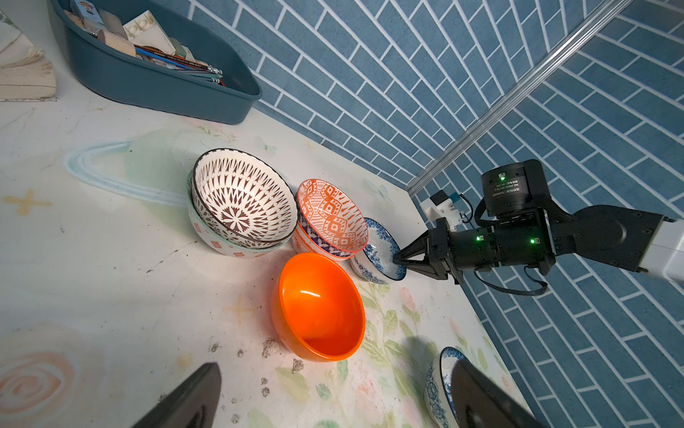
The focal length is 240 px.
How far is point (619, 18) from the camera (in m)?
0.584
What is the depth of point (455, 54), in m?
0.585
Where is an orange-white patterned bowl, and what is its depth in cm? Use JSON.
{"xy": [331, 217], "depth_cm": 37.9}
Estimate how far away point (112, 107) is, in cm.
28.7
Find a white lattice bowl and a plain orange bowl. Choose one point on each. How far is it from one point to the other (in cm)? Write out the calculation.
White lattice bowl: pixel (243, 198), depth: about 29.7 cm
Plain orange bowl: pixel (317, 305), depth: about 29.6 cm
Offset across the image: about 15.4 cm
Depth offset = 29.7 - 29.6 = 0.1 cm
Distance = sqrt(offset across the image^2 + depth offset^2) = sqrt(15.4^2 + 0.1^2) = 15.4 cm
